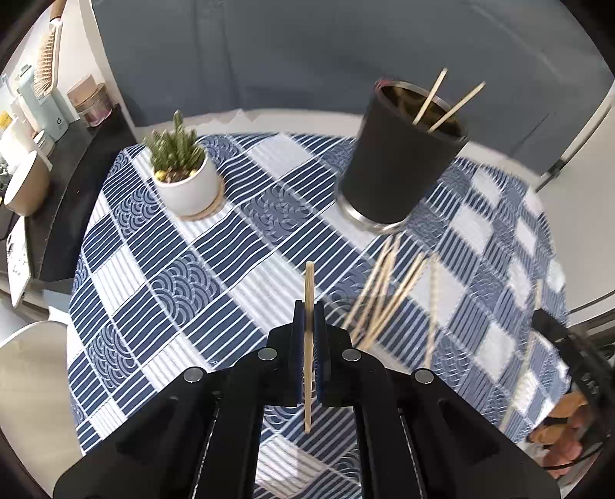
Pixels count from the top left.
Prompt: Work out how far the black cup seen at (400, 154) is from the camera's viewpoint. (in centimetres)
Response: 18.8 cm

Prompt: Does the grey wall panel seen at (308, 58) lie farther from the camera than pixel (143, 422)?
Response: yes

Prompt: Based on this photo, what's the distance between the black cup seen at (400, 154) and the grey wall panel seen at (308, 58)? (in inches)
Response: 9.6 in

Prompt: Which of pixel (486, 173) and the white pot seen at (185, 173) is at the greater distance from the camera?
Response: pixel (486, 173)

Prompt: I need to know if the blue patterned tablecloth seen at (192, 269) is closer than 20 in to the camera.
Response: yes

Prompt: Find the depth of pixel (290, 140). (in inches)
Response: 13.6 in

